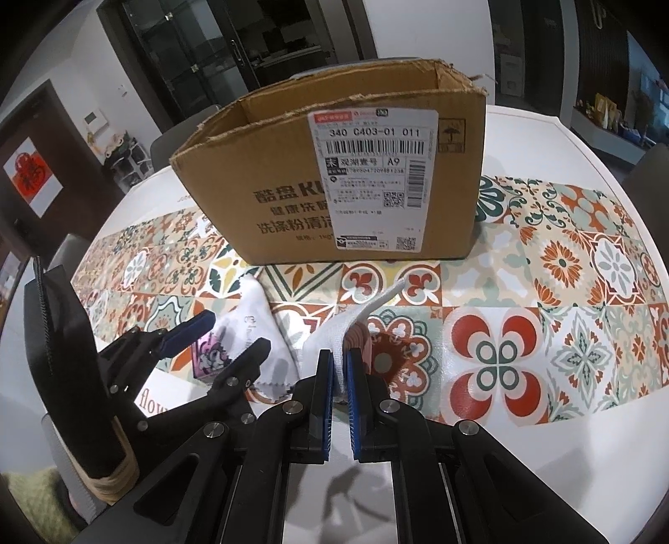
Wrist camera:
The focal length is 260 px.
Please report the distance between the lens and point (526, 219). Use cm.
22.3 cm
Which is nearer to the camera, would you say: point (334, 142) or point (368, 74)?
Point (334, 142)
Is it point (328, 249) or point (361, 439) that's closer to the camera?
Point (361, 439)
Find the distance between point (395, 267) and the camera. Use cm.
23.3 cm
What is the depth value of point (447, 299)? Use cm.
20.3 cm
